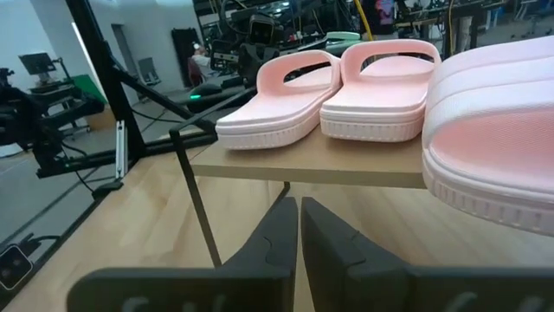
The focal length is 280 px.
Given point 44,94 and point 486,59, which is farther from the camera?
point 44,94

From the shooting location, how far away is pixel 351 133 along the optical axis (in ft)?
0.650

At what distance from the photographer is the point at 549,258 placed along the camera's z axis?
273 millimetres

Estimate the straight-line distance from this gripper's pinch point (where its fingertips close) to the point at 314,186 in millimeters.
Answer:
354

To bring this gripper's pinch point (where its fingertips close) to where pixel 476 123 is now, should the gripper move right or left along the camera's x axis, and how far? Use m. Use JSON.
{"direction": "right", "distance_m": 0.080}

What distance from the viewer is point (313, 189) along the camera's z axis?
45.1 centimetres

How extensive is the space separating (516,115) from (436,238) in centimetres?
24.5

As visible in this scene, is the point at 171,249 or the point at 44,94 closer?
the point at 171,249

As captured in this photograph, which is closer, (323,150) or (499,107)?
(499,107)

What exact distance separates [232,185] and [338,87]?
285 mm

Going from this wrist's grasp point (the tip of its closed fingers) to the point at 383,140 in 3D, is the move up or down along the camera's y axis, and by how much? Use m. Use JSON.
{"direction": "up", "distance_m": 0.030}

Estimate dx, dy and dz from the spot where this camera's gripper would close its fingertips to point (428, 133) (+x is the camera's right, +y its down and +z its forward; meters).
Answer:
(0.071, -0.032, 0.038)

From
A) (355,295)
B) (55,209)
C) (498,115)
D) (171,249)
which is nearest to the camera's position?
(355,295)

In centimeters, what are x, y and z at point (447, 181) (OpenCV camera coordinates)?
(7.6, 1.0, 12.3)

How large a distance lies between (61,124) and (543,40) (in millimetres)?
951

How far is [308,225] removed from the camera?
0.285 ft

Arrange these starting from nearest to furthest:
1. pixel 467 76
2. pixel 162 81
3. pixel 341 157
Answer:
pixel 467 76, pixel 341 157, pixel 162 81

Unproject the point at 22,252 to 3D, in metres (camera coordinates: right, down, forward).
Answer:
(-0.343, 0.128, 0.377)

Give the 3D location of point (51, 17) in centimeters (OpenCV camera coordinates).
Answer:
(-331.5, -207.8, 412.4)

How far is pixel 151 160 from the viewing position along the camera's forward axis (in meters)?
0.731

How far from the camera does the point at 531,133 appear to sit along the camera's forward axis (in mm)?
113

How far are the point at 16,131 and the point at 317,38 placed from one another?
1009 mm

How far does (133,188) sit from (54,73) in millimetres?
4954

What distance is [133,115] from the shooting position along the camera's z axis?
28.70 inches

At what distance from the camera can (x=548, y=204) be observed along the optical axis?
0.088 m

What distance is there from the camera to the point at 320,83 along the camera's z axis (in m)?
0.319

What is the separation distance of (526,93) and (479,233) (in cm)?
25.5
